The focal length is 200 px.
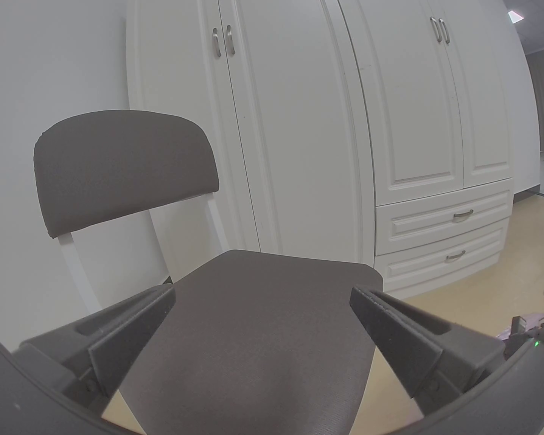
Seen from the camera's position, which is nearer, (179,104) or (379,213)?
(179,104)

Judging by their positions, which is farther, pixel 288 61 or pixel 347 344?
pixel 288 61

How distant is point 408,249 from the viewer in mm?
653

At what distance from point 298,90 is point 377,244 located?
572 mm

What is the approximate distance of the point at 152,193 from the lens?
13.48 inches

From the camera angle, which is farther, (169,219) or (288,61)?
(169,219)

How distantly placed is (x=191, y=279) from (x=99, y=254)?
54.9cm

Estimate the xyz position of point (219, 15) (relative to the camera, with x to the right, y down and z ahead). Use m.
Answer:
(-0.164, -0.653, 0.422)

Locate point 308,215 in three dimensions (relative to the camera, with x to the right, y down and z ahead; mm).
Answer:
(117, -7, 630)

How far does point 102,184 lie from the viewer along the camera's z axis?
0.848 ft

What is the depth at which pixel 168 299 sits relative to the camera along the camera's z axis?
8.9 cm

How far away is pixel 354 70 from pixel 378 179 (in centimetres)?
35.0

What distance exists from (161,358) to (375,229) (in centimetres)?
66.9

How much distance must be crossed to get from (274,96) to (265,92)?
2.9 centimetres

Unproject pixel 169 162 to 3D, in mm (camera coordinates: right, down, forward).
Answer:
(-216, -113, 370)

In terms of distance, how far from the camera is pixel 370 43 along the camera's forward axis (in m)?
0.436

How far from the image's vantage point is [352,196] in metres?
0.602

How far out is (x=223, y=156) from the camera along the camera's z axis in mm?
582

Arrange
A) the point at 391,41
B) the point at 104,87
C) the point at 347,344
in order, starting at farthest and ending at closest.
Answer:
the point at 104,87 → the point at 391,41 → the point at 347,344

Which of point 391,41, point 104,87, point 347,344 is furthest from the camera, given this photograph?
point 104,87

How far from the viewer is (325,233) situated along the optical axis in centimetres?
64.6

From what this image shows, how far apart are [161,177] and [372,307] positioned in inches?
15.92

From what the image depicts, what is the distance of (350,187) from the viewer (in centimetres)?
59.3
